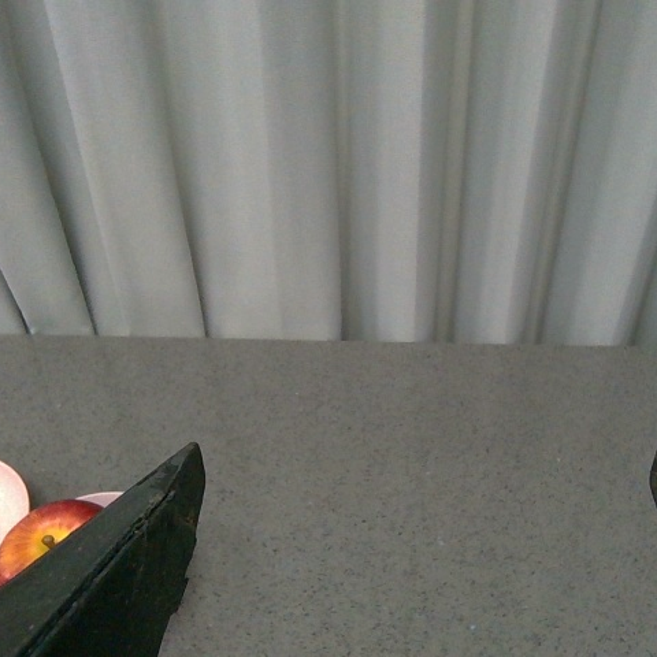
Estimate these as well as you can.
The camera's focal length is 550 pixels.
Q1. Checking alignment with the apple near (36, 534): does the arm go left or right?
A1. For the apple near (36, 534), it's left.

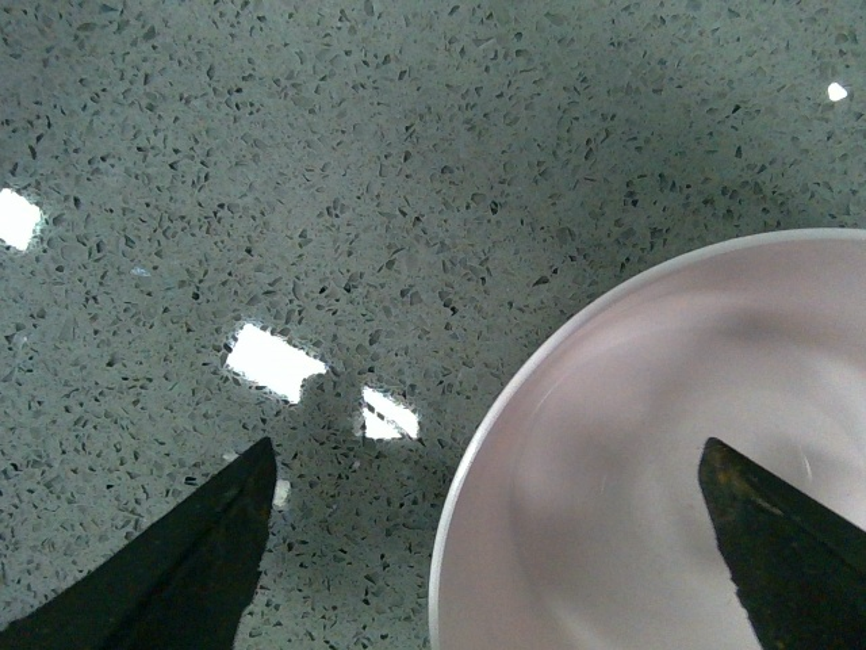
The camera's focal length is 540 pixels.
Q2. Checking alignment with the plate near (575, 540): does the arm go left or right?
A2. For the plate near (575, 540), it's right.

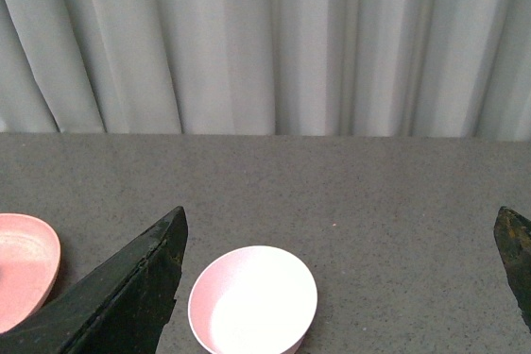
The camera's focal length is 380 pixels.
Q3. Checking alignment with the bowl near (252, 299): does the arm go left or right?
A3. For the bowl near (252, 299), it's left.

